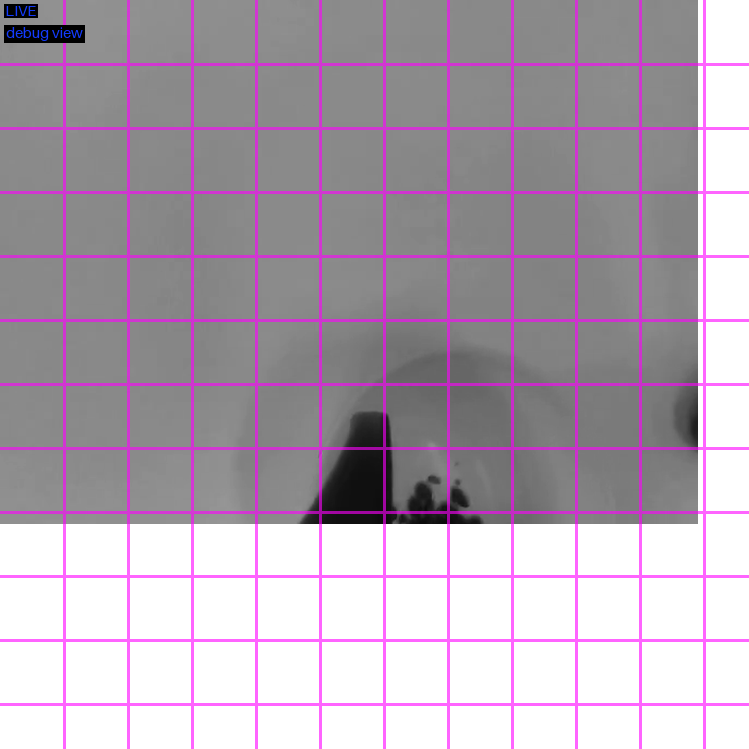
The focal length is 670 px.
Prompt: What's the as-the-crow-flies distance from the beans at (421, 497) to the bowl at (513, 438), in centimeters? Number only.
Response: 5.6

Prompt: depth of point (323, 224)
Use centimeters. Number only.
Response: 37.4

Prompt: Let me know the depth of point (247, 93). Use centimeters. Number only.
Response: 37.7

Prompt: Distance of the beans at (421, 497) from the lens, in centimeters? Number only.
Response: 34.9

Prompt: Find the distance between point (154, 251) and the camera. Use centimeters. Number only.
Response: 34.5

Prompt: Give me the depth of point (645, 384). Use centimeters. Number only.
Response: 40.8

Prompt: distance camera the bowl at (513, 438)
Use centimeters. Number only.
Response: 34.7

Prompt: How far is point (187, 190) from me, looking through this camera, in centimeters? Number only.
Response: 35.7

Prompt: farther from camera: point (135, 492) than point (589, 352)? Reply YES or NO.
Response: NO.

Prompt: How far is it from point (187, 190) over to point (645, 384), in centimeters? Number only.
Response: 29.2

